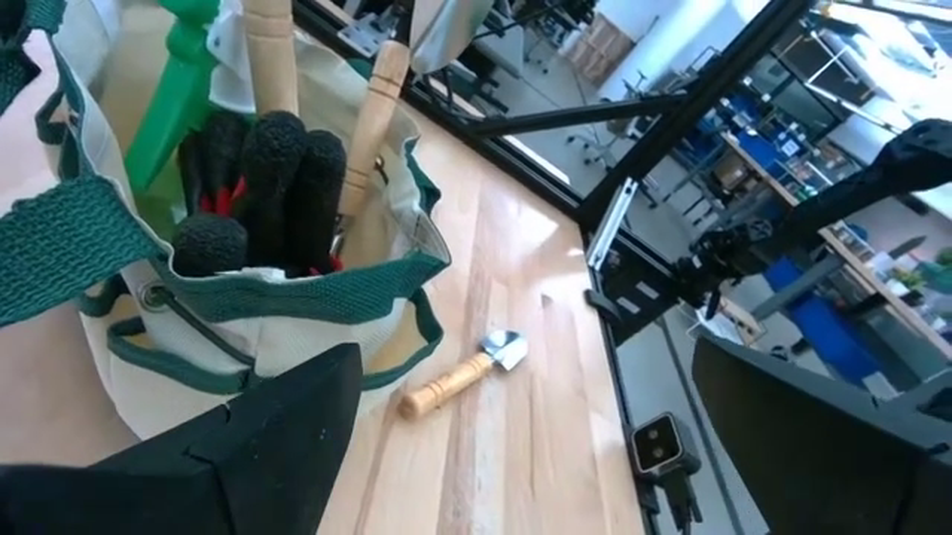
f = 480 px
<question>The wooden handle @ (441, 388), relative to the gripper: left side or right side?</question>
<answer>Left, judging by the image.</answer>
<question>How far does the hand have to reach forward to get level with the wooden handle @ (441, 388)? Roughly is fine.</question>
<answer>7 inches from the fingertips.</answer>
